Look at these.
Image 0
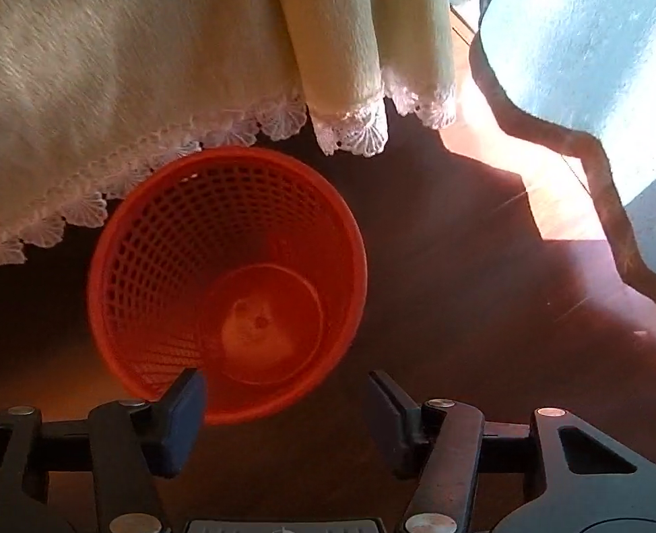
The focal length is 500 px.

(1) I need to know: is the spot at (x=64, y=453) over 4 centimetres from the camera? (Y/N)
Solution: Y.
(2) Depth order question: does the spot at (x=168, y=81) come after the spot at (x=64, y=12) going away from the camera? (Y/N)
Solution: Y.
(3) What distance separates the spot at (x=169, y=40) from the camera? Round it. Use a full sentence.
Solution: From where the picture was taken, the spot at (x=169, y=40) is about 33 centimetres away.
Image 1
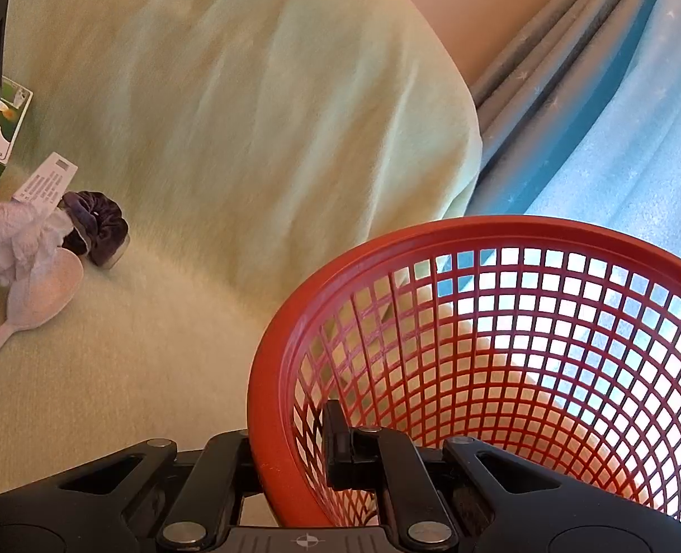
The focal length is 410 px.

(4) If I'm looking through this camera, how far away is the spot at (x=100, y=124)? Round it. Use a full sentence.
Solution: The spot at (x=100, y=124) has a depth from the camera of 30 centimetres.
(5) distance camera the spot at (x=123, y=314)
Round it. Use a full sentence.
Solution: The picture puts the spot at (x=123, y=314) at a depth of 23 centimetres.
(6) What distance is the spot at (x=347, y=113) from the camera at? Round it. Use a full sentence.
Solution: Along the camera's viewing axis, the spot at (x=347, y=113) is 42 centimetres out.
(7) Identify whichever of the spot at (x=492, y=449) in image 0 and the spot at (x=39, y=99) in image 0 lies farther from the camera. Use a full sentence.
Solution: Of the spot at (x=492, y=449) in image 0 and the spot at (x=39, y=99) in image 0, the one with the larger depth is the spot at (x=39, y=99) in image 0.
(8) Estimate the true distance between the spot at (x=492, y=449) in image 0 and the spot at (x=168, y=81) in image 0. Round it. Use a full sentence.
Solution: The distance from the spot at (x=492, y=449) in image 0 to the spot at (x=168, y=81) in image 0 is 38 centimetres.
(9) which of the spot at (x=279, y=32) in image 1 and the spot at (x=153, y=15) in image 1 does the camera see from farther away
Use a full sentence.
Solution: Of the spot at (x=279, y=32) in image 1 and the spot at (x=153, y=15) in image 1, the one with the larger depth is the spot at (x=279, y=32) in image 1.
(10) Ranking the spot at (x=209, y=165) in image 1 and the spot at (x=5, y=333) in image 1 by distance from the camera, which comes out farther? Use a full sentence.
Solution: Depth comparison of the spot at (x=209, y=165) in image 1 and the spot at (x=5, y=333) in image 1: the farther is the spot at (x=209, y=165) in image 1.
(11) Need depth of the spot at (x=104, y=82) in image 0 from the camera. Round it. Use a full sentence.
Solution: The estimated depth of the spot at (x=104, y=82) in image 0 from the camera is 35 centimetres.
